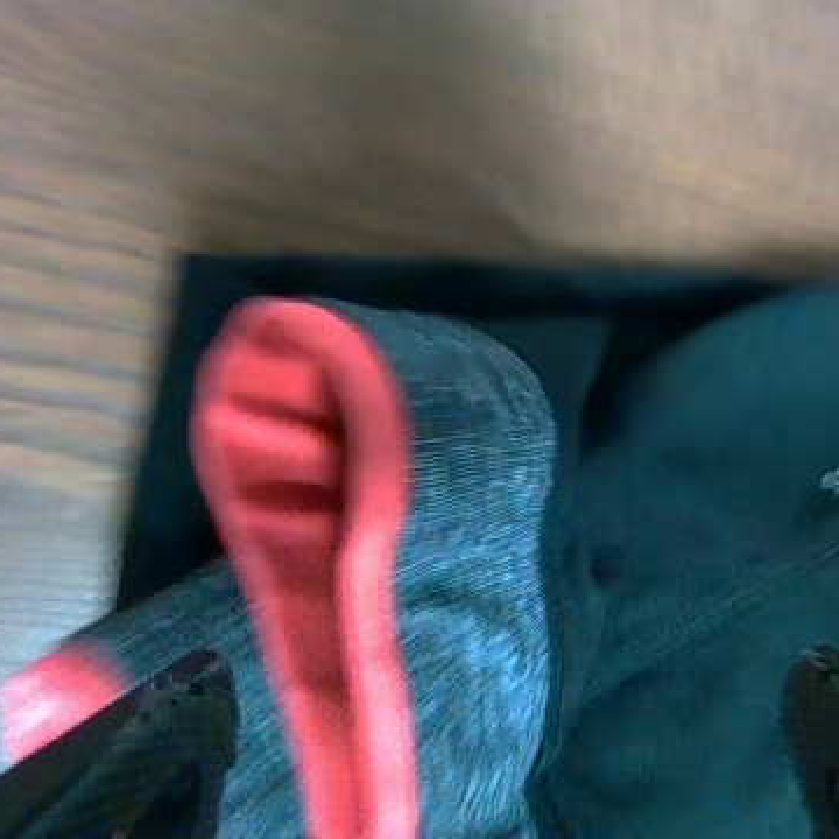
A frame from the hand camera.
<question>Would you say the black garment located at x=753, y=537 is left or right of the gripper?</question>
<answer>right</answer>
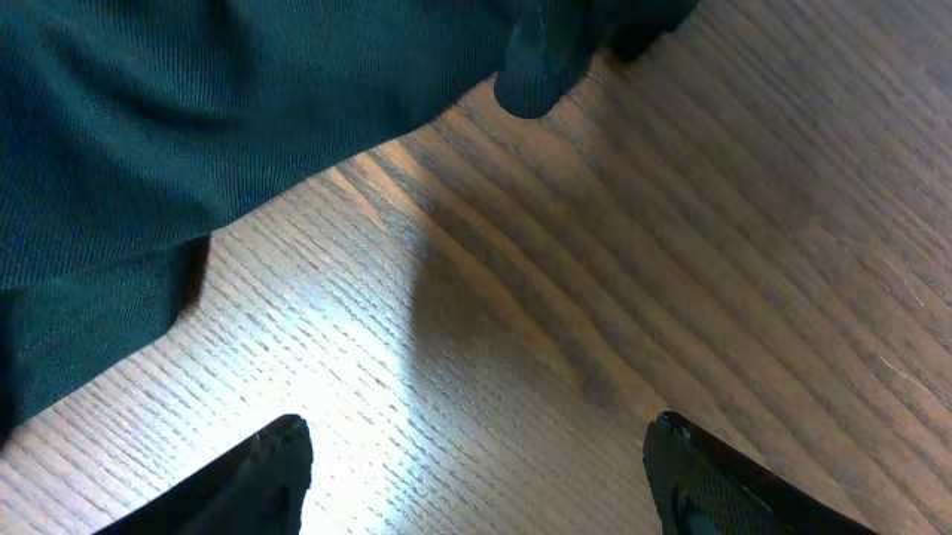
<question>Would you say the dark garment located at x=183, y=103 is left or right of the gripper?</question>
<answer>left</answer>
